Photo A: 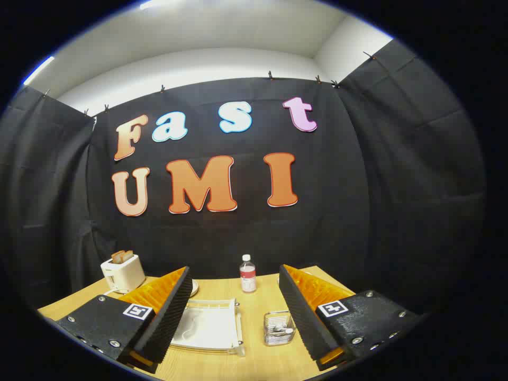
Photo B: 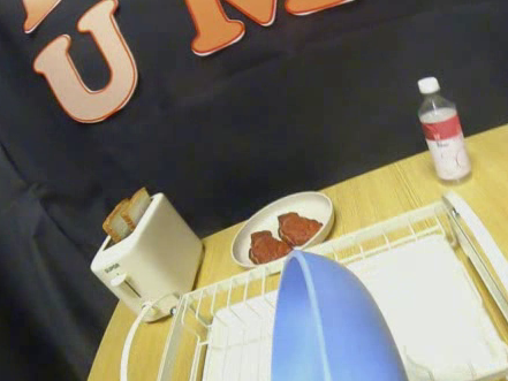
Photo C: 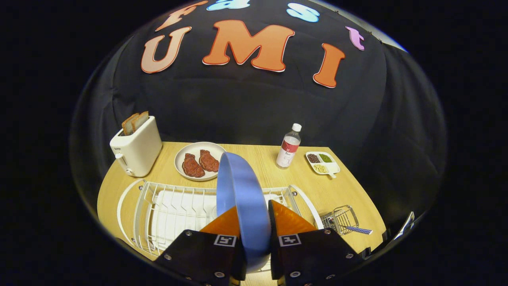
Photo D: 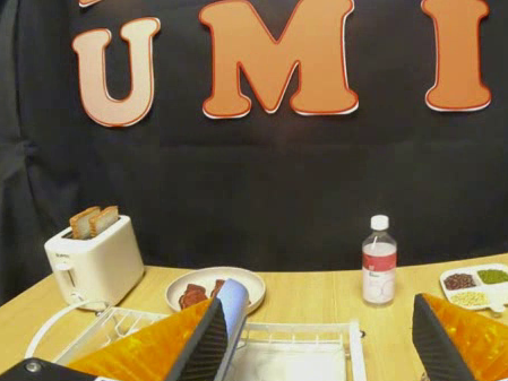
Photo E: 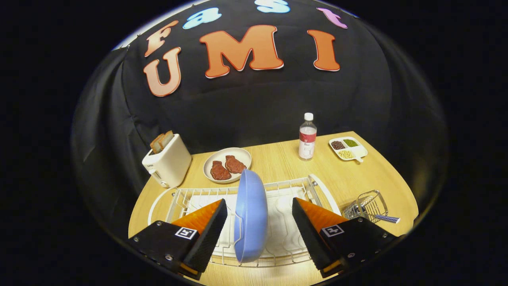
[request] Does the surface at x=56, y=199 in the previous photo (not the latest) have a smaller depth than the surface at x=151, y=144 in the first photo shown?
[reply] No
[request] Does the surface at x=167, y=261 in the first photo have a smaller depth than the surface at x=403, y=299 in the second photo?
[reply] No
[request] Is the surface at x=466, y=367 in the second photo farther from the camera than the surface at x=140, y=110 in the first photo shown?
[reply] No
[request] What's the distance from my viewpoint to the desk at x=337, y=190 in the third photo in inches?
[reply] Approximately 16.0 inches
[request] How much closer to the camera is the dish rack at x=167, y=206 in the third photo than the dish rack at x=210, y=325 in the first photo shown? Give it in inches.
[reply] 3.8 inches
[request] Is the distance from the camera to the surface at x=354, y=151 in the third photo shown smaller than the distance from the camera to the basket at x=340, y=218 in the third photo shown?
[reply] No
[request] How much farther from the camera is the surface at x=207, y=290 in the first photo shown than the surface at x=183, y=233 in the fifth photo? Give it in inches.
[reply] 20.6 inches
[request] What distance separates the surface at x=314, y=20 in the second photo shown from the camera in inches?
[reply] Approximately 25.8 inches
